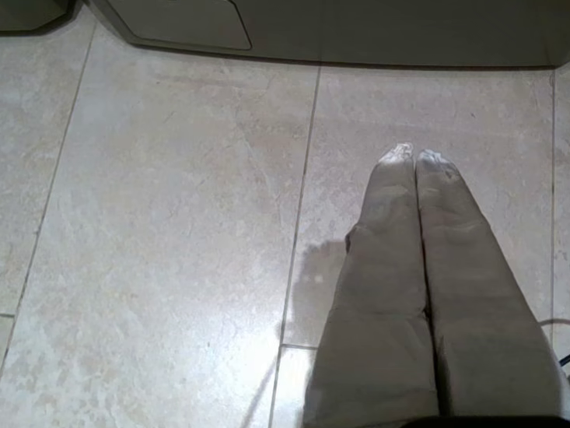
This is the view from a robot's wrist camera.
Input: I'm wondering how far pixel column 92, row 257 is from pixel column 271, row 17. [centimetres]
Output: Close to 37.5 centimetres.
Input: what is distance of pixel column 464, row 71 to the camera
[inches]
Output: I'd say 26.9 inches.
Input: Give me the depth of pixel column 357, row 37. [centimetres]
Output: Its depth is about 62.3 centimetres.
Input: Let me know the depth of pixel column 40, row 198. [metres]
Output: Estimated at 0.729 metres.
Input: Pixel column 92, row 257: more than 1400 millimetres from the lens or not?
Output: nope
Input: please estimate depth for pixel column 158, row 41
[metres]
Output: 0.711 metres.
